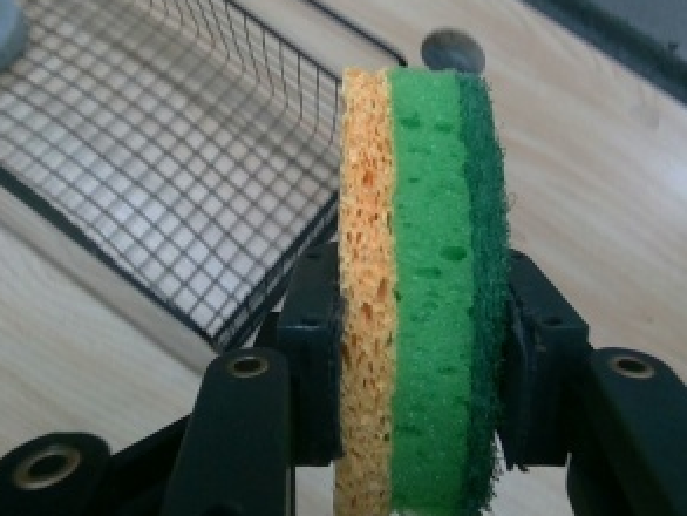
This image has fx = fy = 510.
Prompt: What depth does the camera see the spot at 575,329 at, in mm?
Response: approximately 71 millimetres

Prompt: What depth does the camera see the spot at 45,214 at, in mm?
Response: approximately 298 millimetres

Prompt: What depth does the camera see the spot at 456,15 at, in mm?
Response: approximately 384 millimetres

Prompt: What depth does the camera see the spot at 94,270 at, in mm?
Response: approximately 292 millimetres

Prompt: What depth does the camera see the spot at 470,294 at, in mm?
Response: approximately 77 millimetres

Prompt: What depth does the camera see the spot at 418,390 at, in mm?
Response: approximately 78 millimetres

